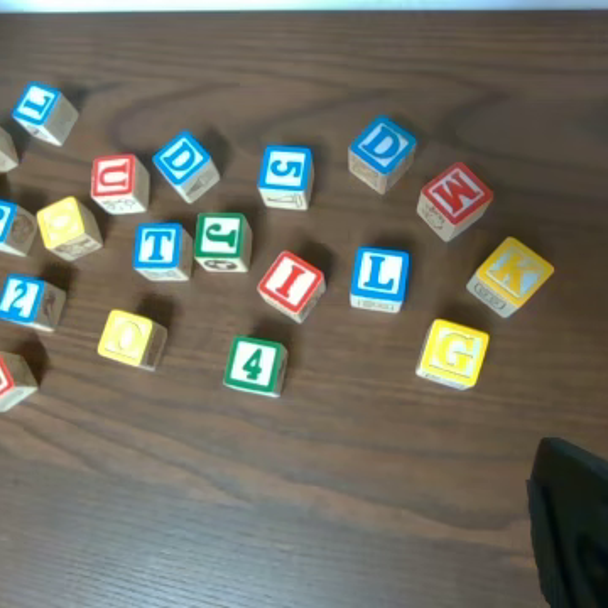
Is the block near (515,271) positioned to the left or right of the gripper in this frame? right
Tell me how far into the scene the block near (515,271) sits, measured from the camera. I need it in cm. 30.2cm
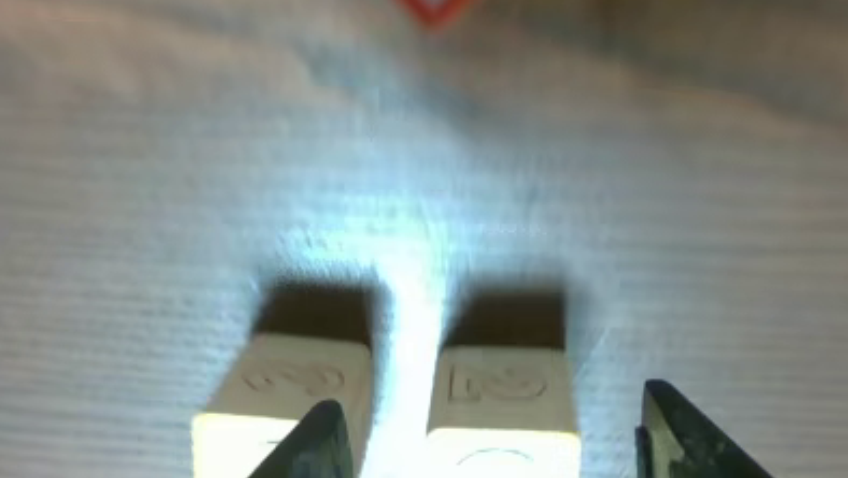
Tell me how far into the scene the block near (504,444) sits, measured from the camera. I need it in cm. 13.4cm
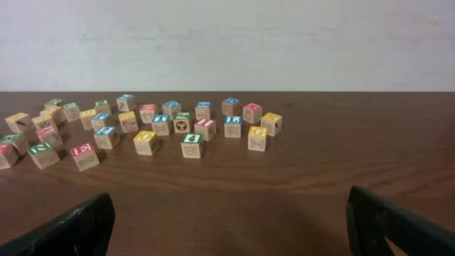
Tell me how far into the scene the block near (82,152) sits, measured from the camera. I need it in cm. 35.6cm
